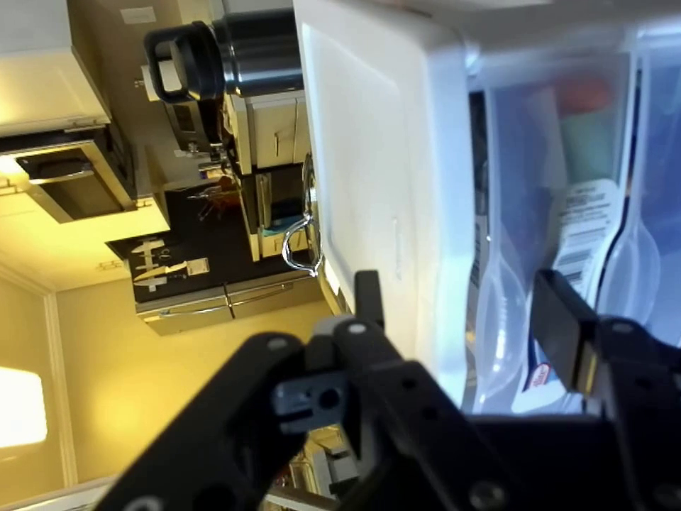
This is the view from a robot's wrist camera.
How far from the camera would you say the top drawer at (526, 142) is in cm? 15.1 centimetres
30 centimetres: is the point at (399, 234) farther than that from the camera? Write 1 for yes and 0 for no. 0
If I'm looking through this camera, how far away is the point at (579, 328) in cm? 12.8 centimetres
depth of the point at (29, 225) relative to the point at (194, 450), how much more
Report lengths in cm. 261.3 centimetres
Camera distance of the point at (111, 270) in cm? 340.4 centimetres
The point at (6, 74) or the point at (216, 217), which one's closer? The point at (6, 74)
